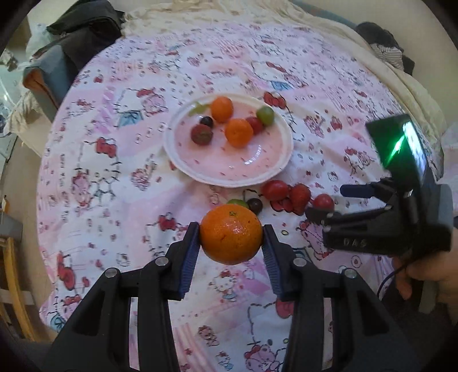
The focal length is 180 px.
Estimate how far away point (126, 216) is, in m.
0.194
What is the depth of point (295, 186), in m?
0.229
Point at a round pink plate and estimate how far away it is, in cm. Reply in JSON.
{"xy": [229, 179], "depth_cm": 23.3}
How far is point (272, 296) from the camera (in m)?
0.159
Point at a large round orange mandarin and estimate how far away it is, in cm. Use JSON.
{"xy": [231, 235], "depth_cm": 10.0}
